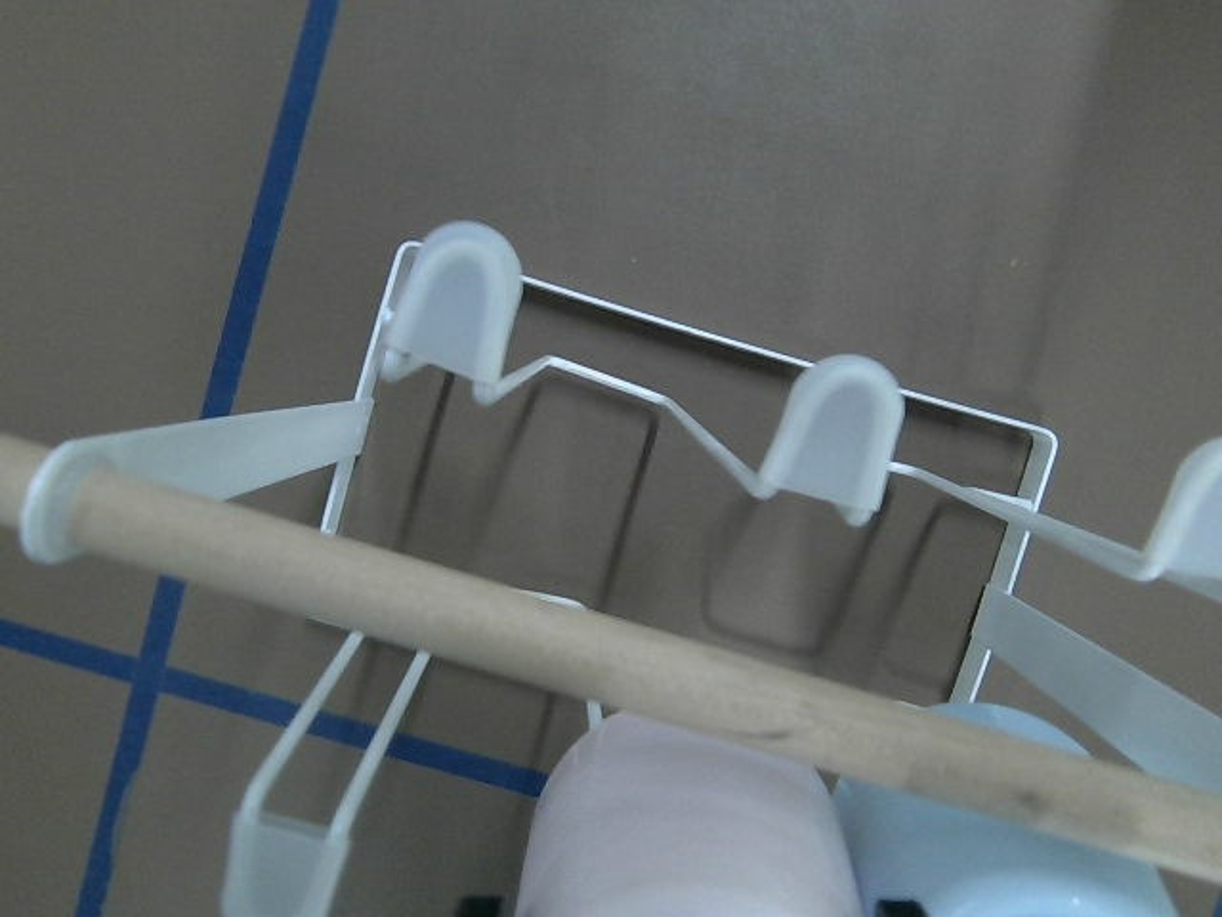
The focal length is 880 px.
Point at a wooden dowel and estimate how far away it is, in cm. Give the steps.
Position in the image: (252, 554)
Edges: (642, 713), (665, 632)
Apparent span = sqrt((665 - 642)^2 + (713 - 632)^2) = 84 px
Real span: about 1.3 cm
Distance from the camera = focal length * real span / apparent span = 880 * 1.3 / 84 = 13.6 cm
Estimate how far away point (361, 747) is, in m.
0.32
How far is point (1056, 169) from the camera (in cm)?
29.9
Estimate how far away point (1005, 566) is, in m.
0.31
